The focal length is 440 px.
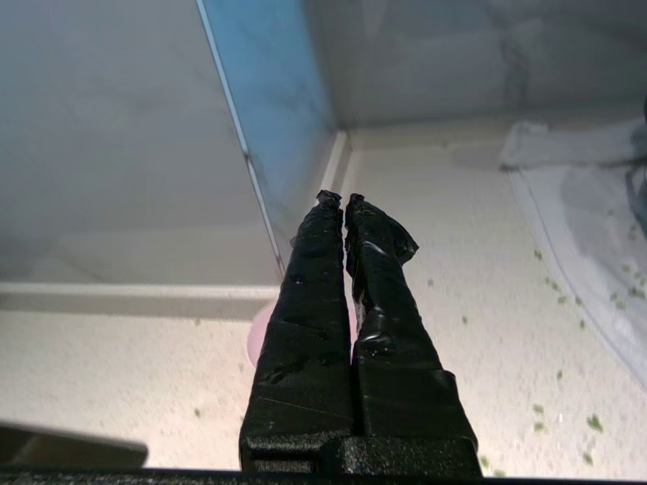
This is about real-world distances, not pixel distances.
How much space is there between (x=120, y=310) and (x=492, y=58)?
0.649 meters

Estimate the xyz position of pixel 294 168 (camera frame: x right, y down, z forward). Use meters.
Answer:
(-0.037, -0.089, 0.532)

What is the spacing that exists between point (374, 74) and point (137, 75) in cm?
45.2

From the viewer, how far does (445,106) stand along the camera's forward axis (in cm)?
74.1

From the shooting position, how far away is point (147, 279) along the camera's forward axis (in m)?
0.518

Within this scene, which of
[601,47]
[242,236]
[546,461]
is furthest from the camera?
[601,47]

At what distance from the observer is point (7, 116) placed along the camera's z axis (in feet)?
1.376

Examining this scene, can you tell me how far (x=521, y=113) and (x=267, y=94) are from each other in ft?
1.517

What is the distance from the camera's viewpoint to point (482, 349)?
1.457 feet

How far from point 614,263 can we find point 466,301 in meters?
0.166

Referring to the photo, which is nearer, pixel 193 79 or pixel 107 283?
pixel 193 79

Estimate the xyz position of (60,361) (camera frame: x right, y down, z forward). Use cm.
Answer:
(-31.7, 14.4, 50.6)

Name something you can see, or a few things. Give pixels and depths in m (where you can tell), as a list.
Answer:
- speckled pale stone counter (67, 377): 0.485 m
- small round pale pink bowl (259, 333)

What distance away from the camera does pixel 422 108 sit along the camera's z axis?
0.750 metres

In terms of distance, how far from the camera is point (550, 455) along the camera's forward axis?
360 mm

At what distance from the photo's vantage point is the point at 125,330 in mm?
529

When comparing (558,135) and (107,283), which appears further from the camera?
(558,135)

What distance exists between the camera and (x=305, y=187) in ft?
1.878
